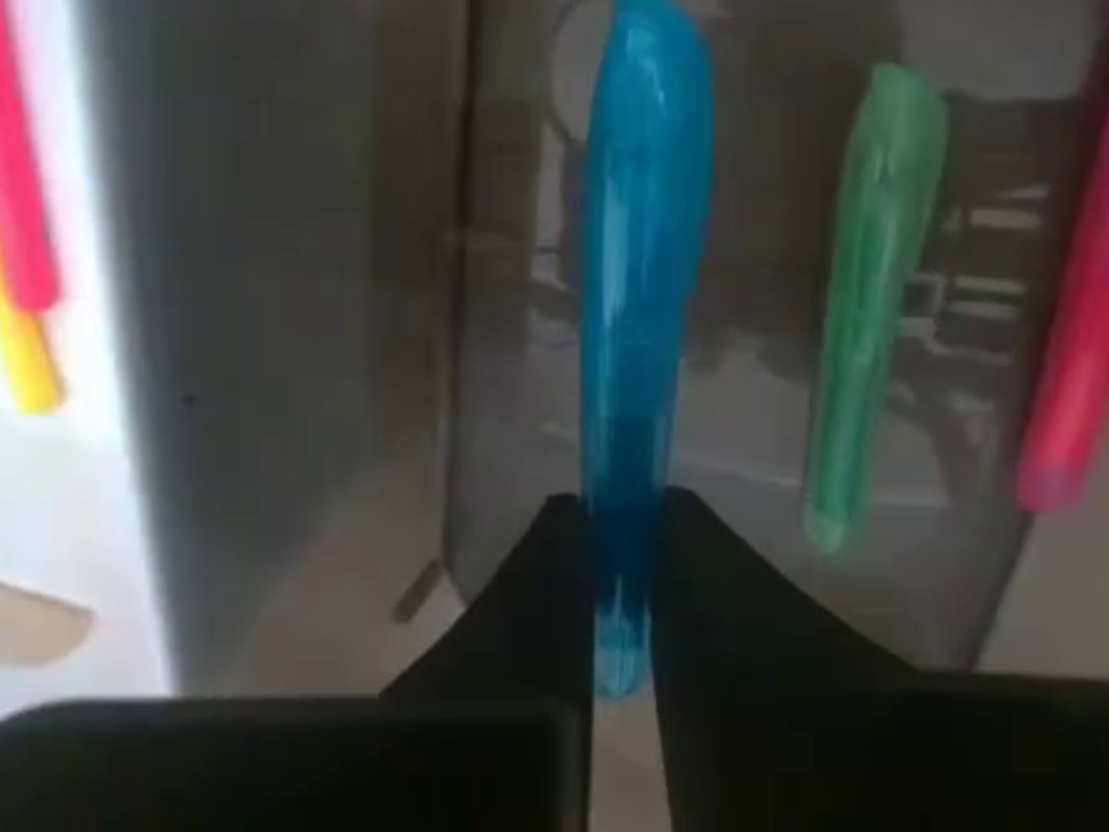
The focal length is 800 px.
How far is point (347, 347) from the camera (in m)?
0.143
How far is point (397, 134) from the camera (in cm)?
14.5
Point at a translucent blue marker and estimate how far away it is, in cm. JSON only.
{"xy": [649, 142], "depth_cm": 9.5}
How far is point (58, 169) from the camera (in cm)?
18.6
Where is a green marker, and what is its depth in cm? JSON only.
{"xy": [902, 122], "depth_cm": 13.0}
